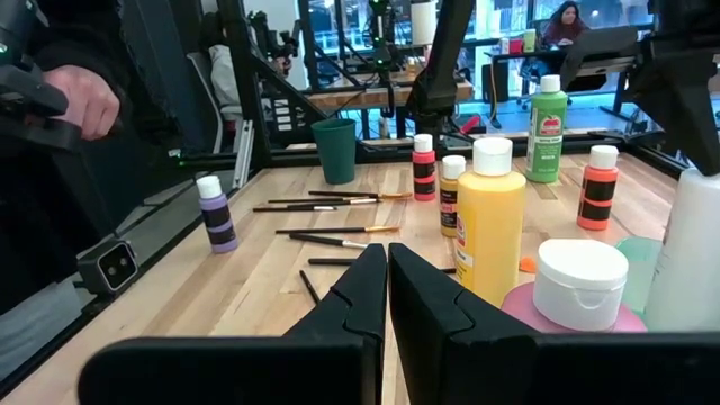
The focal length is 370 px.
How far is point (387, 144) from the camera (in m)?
0.803
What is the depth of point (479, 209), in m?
0.265
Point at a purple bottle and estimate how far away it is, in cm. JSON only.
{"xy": [214, 200], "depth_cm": 45.7}
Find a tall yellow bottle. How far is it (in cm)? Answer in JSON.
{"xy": [491, 186], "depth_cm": 25.9}
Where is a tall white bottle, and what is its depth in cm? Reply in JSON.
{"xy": [683, 299], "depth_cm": 24.7}
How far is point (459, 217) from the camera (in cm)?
28.4
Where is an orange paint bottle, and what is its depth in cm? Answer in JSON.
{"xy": [601, 170], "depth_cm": 42.2}
